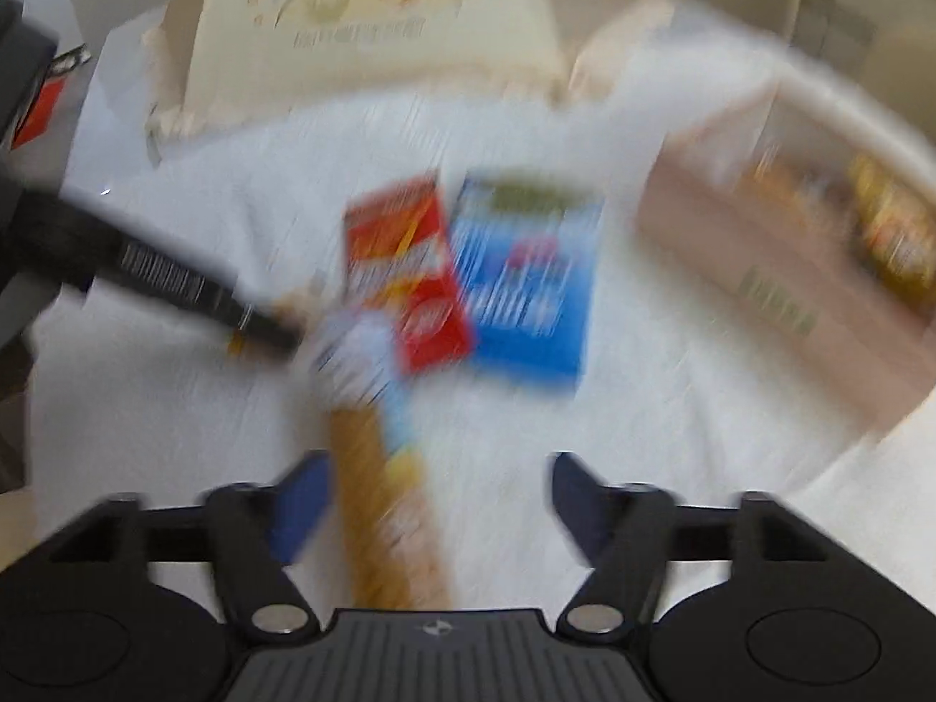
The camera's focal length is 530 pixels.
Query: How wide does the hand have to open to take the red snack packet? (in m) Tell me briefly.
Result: About 0.058 meters.
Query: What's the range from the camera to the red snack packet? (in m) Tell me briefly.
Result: 0.286 meters.
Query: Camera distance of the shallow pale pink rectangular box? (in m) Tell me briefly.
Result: 0.224 meters.
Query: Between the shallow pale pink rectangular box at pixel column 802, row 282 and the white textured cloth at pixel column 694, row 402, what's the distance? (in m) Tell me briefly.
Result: Roughly 0.085 meters in a straight line.
